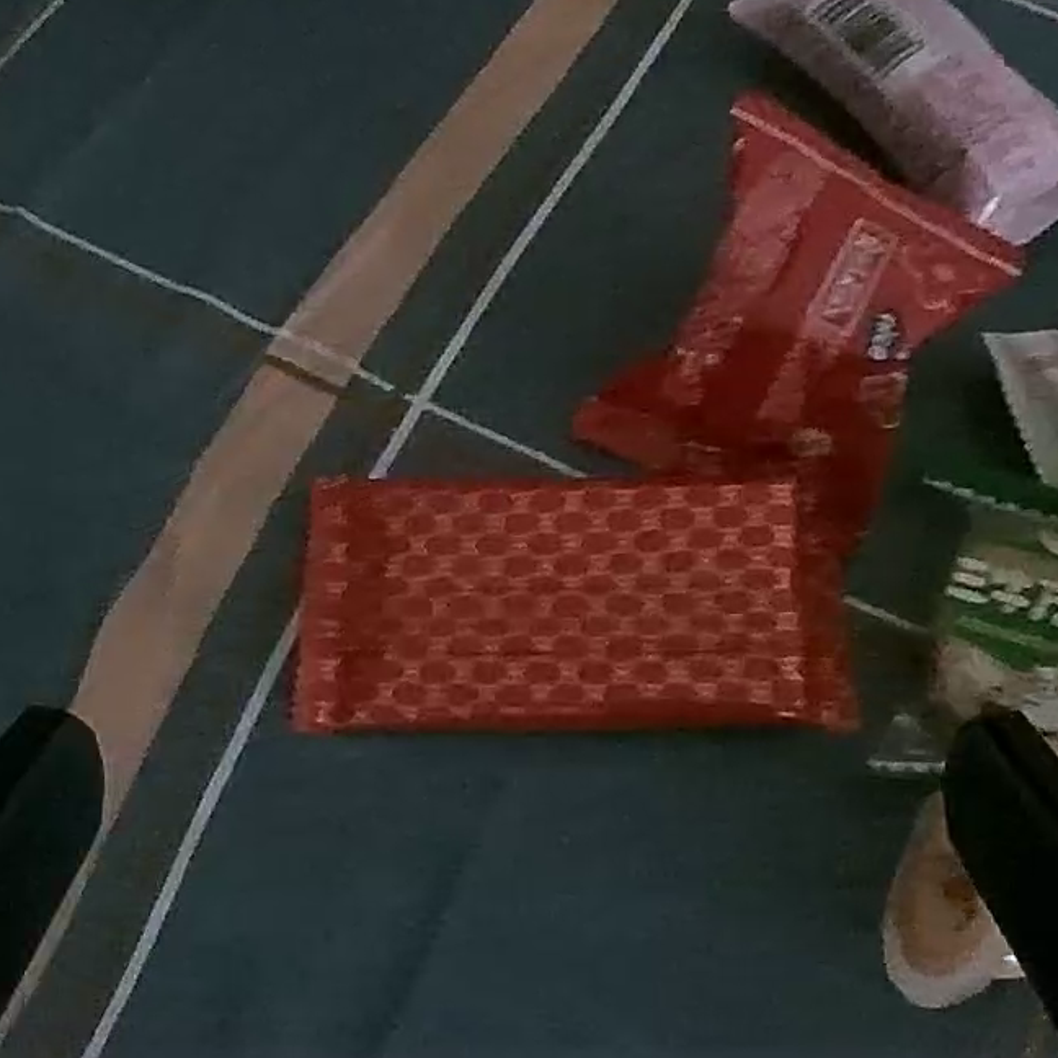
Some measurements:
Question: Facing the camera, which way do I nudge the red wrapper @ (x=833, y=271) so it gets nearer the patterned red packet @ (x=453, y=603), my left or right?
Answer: Right.

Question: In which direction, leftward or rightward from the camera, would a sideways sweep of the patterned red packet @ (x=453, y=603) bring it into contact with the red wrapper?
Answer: Rightward.

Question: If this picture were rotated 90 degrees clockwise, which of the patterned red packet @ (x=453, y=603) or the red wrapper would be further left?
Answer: The patterned red packet.

